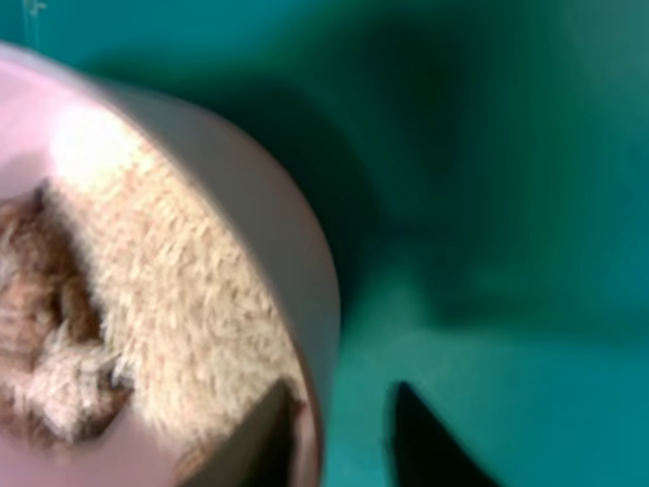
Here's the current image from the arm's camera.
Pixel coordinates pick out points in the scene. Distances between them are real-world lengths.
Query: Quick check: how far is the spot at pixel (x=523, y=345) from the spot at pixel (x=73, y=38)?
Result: Around 13.9 cm, point to point.
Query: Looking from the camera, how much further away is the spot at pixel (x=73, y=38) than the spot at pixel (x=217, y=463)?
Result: 5.4 cm more distance.
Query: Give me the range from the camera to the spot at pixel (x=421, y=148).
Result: 9.8 cm.
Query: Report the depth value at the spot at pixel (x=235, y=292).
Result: Approximately 10.6 cm.
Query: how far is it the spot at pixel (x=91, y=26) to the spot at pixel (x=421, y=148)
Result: 8.9 cm or so.
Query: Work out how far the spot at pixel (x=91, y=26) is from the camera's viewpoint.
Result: I'd say 11.3 cm.
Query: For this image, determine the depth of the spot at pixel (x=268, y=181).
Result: That's 10.0 cm.
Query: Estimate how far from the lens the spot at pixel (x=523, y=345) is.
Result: Close to 10.6 cm.
